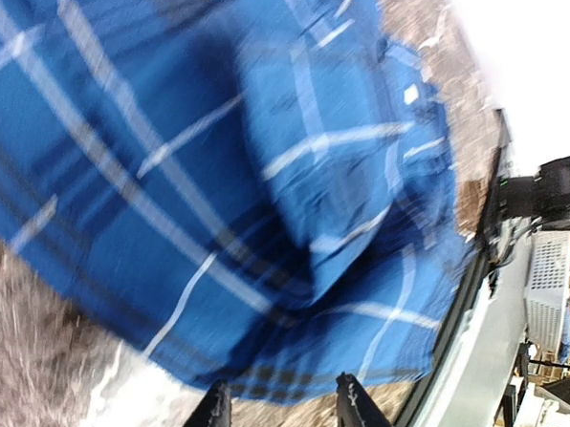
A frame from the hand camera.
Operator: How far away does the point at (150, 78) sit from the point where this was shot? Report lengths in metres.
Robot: Approximately 0.118 metres
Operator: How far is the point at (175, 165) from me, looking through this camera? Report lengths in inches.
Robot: Approximately 5.1 inches
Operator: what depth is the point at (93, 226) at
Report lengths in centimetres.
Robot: Approximately 10.8 centimetres
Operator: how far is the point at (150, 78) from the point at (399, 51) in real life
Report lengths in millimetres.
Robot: Approximately 212 millimetres
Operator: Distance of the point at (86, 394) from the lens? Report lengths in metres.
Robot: Approximately 0.108 metres
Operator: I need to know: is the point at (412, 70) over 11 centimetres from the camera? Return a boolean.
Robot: True
